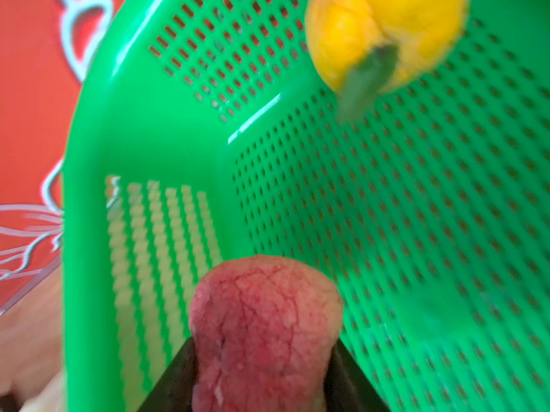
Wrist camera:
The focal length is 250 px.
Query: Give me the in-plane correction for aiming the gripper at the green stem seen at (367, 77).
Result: right: 1.8 in and up: 3.3 in
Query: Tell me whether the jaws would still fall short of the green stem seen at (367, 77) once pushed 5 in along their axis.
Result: no
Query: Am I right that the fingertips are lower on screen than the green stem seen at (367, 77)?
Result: yes
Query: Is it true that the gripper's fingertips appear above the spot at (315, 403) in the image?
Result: yes
